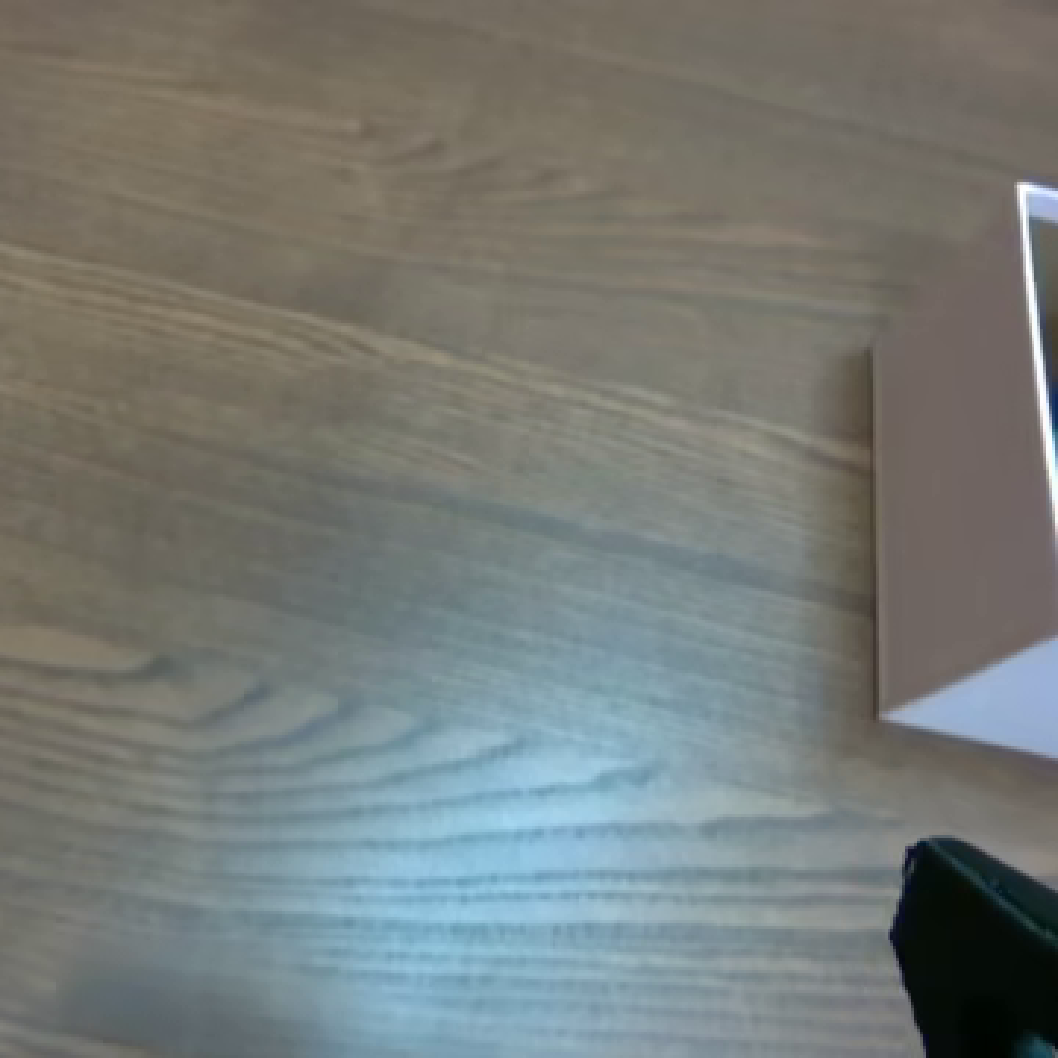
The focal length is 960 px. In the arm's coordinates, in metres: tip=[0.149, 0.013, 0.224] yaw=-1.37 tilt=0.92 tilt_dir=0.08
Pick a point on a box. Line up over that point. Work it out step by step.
Box: pixel (1000, 677)
Going straight down, the gripper lands at: (322, 952)
Gap right in the picture ≈ 0.209 m
Gap up in the picture ≈ 0.081 m
Picture right, in the arm's axes = (cos(yaw), sin(yaw)) = (cos(-1.37), sin(-1.37)) = (0.199, -0.980)
Picture up, in the arm's axes = (-sin(yaw), cos(yaw)) = (0.980, 0.199)
Move = gap right × picture right + gap up × picture up = 0.209 × (0.199, -0.980) + 0.081 × (0.980, 0.199) = (0.121, -0.189) m
Target = tip + move = (0.149, 0.013) + (0.121, -0.189) = (0.270, -0.176) m
Distance to move = √(0.121² + (-0.189)²) = 0.224 m
Lined up already (within 0.02 m)? 0.224 ≥ 0.02, so no
